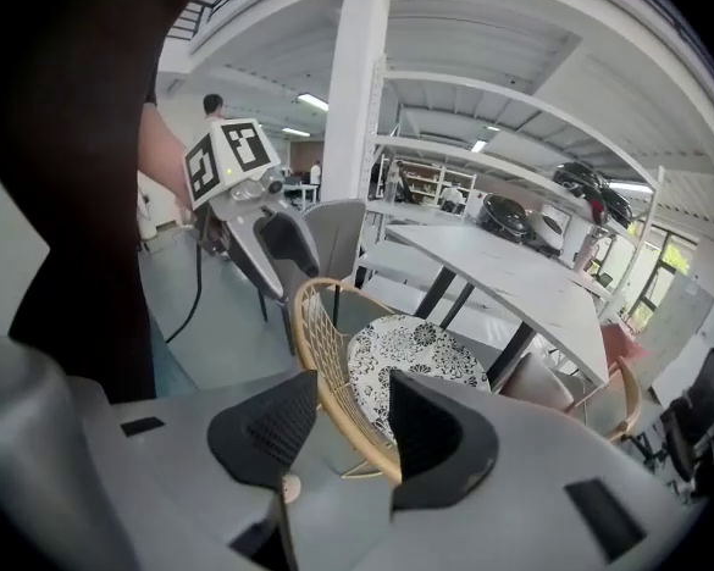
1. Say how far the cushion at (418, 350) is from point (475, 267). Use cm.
~30.7cm
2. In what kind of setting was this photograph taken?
It was taken indoors, in a large, bright workspace with a high ceiling and metal shelving.
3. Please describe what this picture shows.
The picture shows a wide-angle view past two dark gripper fingers toward a woven chair with a patterned seat, a pale table, shelving, and another handheld device bearing black-and-white square markers.
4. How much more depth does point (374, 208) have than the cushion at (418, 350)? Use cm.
Looks like 60.7cm.
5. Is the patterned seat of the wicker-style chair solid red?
No, it is black and white.
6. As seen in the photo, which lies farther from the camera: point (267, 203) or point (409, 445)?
It would be point (267, 203).
